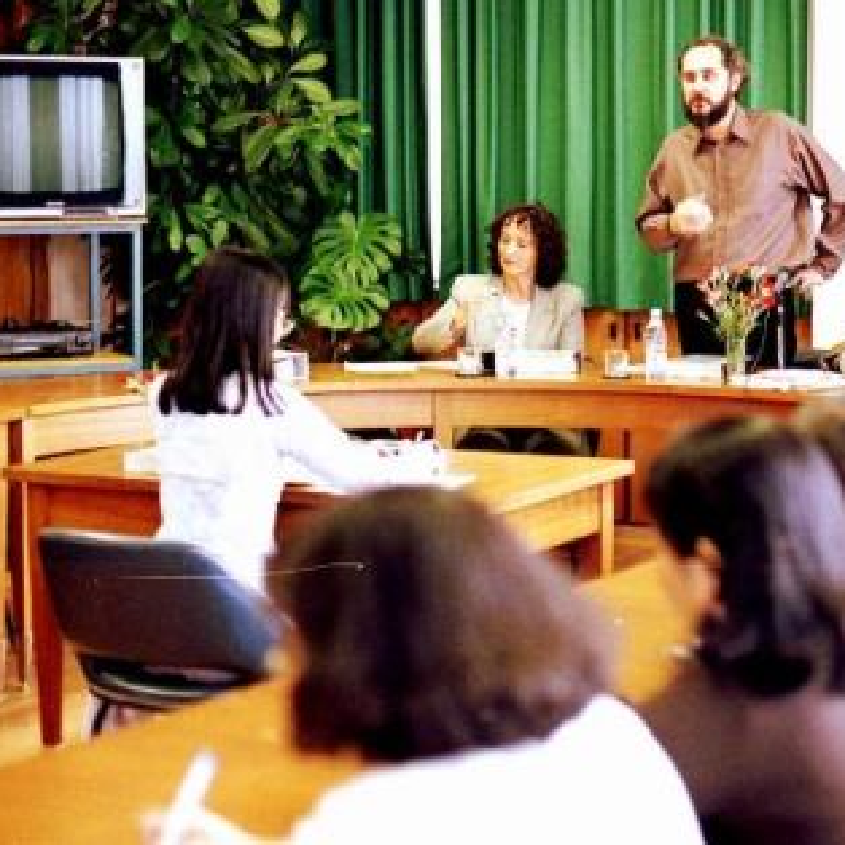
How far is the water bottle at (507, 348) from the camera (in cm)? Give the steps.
Edges: (511, 311), (498, 376)
Physical size ≈ 20.6 cm
Size in the image = √((511 − 498)² + (376 − 311)²) = 66 px
Focal length ≈ 2090 px
Distance = focal length × physical size / size in the image = 2090 × 20.6 / 66 = 652.3 cm
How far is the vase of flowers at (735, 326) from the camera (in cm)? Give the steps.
Edges: (739, 269), (739, 378)
Physical size ≈ 32.3 cm
Size in the image = 378 − 269 = 109 px
Distance = focal length × physical size / size in the image = 2090 × 32.3 / 109 = 619.3 cm
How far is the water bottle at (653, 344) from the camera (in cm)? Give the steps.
Edges: (654, 308), (656, 380)
Physical size ≈ 22.3 cm
Size in the image = √((656 − 654)² + (380 − 308)²) = 72 px
Distance = focal length × physical size / size in the image = 2090 × 22.3 / 72 = 647.3 cm
